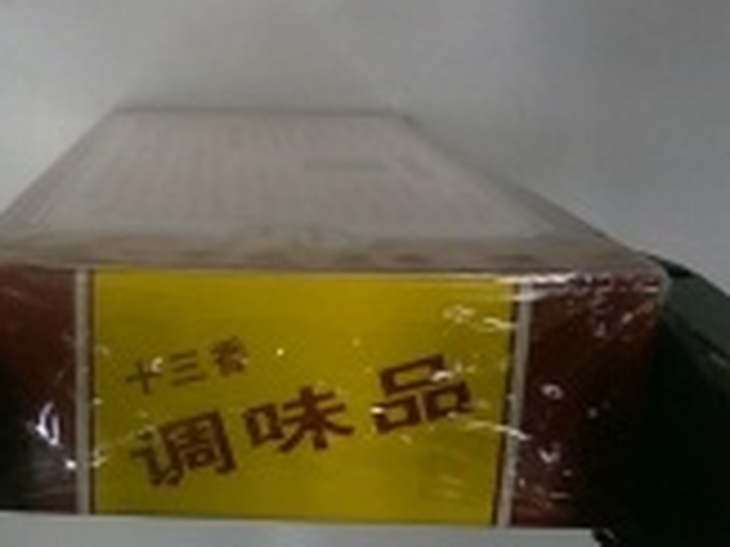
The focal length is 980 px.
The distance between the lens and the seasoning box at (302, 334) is 7 cm.
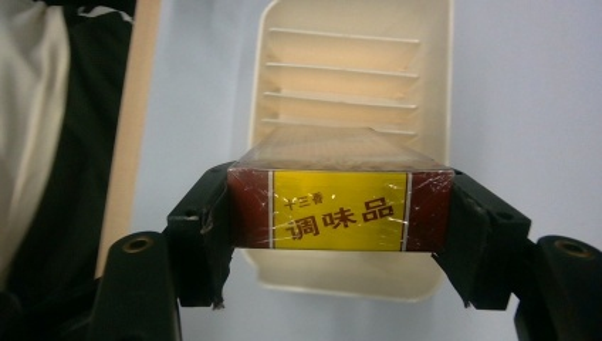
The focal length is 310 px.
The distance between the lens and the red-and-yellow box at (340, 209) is 7 cm.
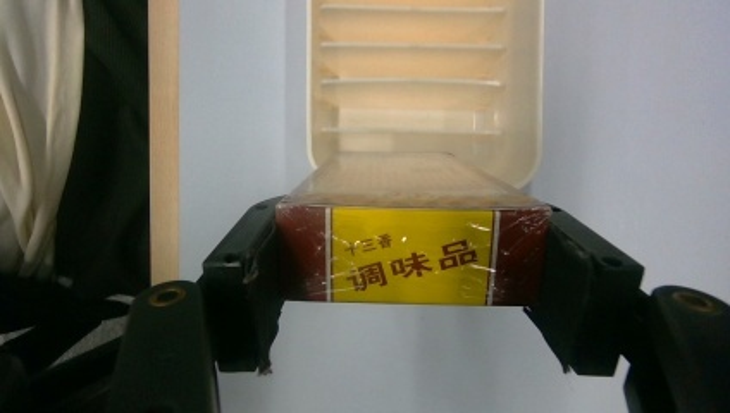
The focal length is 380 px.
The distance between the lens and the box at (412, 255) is 7 cm.
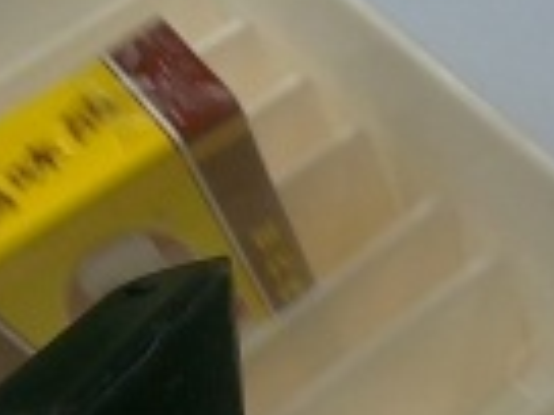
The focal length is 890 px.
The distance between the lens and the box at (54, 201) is 14 cm.
